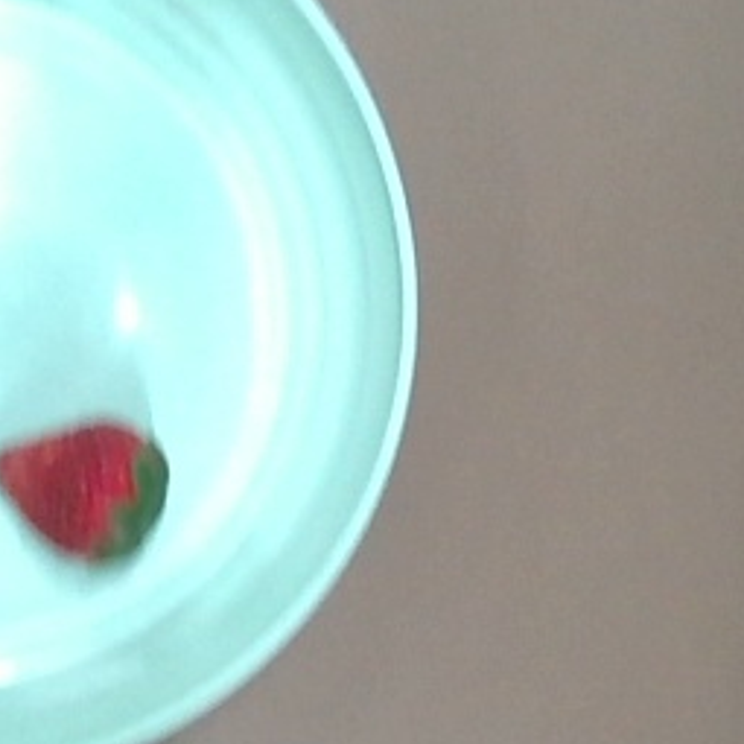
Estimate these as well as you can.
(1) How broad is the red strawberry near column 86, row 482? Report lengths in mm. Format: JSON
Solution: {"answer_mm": 32}
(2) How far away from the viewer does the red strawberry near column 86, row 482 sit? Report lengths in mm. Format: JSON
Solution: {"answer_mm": 241}
